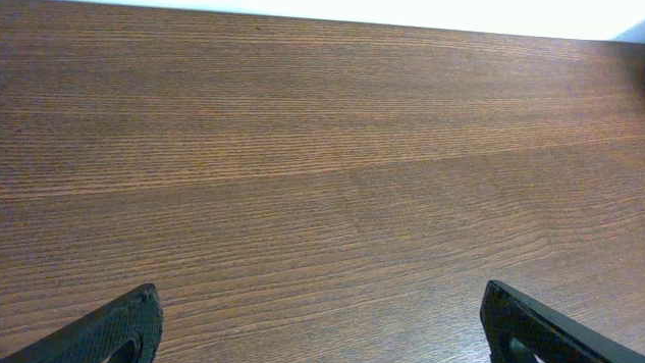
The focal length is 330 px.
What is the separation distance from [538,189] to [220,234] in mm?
309

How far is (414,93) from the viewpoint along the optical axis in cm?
31.9

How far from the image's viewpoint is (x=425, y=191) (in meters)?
0.288

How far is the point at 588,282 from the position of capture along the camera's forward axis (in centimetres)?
31.5

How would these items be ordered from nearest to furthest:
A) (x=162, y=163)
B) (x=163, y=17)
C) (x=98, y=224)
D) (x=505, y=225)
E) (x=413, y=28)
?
(x=98, y=224)
(x=162, y=163)
(x=163, y=17)
(x=505, y=225)
(x=413, y=28)

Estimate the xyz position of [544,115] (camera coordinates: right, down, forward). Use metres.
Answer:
(0.252, -0.074, 0.371)

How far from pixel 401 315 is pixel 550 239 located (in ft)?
0.597

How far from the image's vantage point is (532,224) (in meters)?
0.315

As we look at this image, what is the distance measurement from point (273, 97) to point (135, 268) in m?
0.159

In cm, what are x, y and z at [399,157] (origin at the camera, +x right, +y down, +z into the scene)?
(6.8, -2.1, 29.1)

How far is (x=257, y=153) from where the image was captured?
0.825 feet

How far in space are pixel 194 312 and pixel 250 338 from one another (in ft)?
0.128

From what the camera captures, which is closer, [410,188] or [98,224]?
[98,224]

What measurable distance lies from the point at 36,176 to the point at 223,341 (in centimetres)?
15.4

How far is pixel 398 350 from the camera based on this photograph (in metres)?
0.238

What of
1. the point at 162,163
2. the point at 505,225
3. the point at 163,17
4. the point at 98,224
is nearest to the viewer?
the point at 98,224

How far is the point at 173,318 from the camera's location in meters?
0.202

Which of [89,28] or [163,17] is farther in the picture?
[163,17]

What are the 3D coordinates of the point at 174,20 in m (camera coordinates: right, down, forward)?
(-0.118, -0.128, 0.263)

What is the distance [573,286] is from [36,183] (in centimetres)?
43.7

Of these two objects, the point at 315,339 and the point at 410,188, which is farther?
the point at 410,188

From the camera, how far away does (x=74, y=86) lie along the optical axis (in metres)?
0.226

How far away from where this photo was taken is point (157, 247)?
211 millimetres
